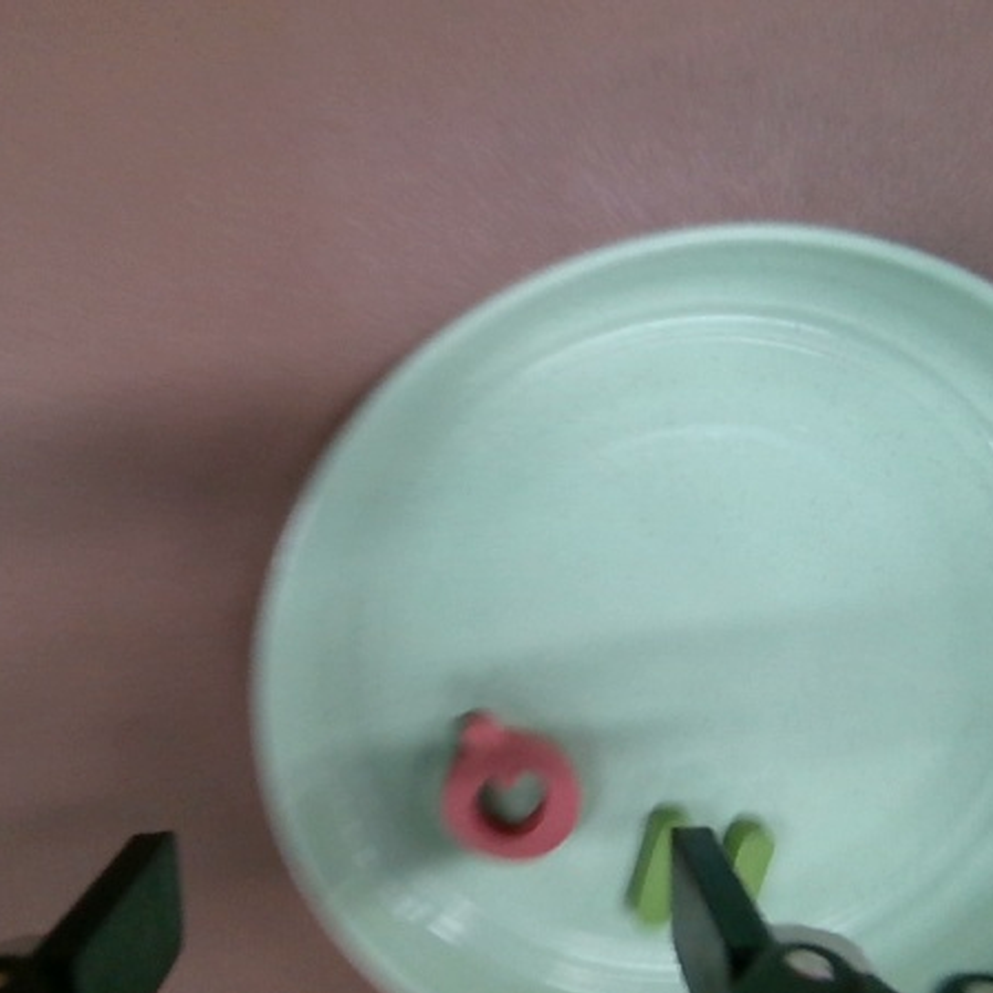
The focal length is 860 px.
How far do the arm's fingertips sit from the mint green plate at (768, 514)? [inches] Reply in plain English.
Straight-line range from the fingertips to the mint green plate: 4 inches.
